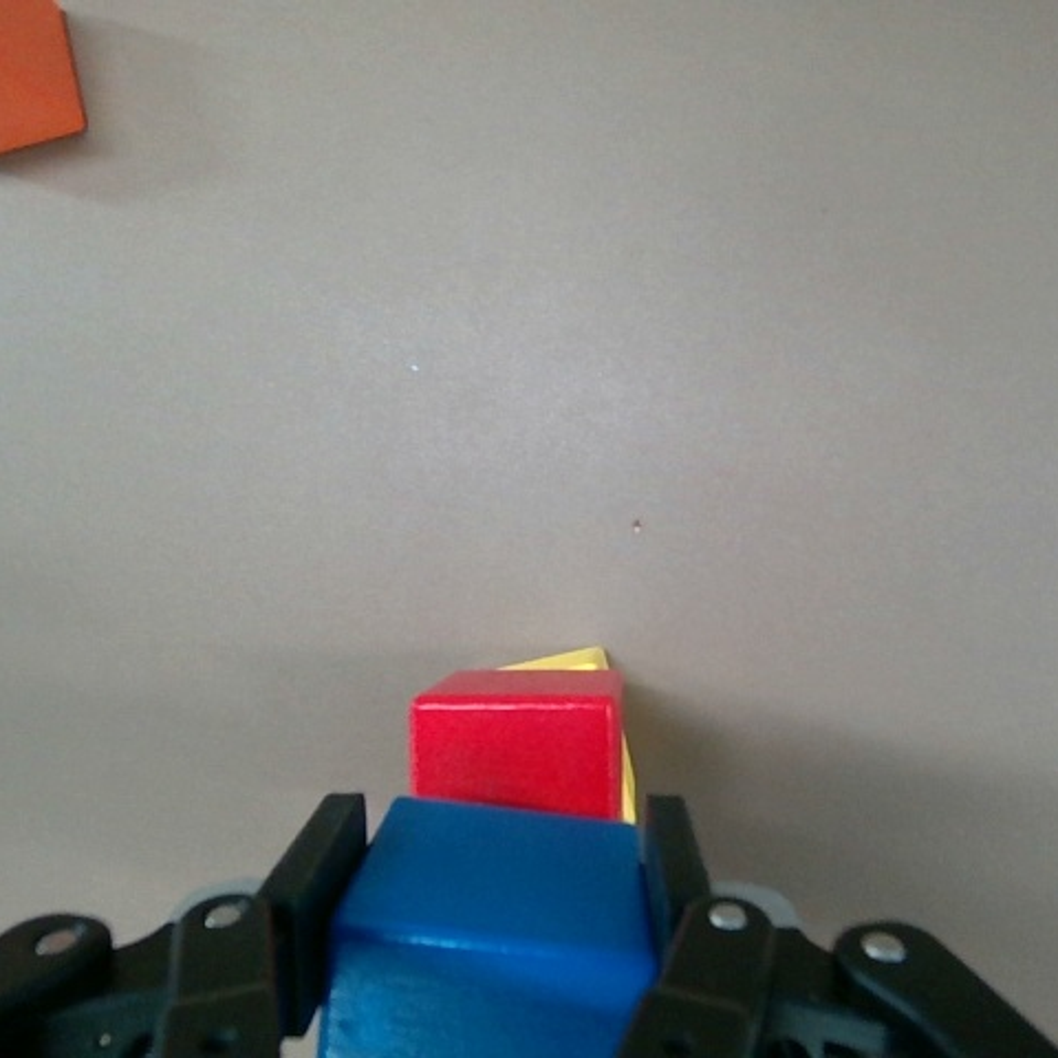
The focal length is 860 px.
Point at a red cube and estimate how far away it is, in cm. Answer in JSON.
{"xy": [503, 737], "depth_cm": 18.7}
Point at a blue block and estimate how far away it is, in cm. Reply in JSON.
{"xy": [488, 935], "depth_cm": 12.3}
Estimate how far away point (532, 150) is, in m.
0.30
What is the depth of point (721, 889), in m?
0.13
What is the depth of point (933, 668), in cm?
28.7
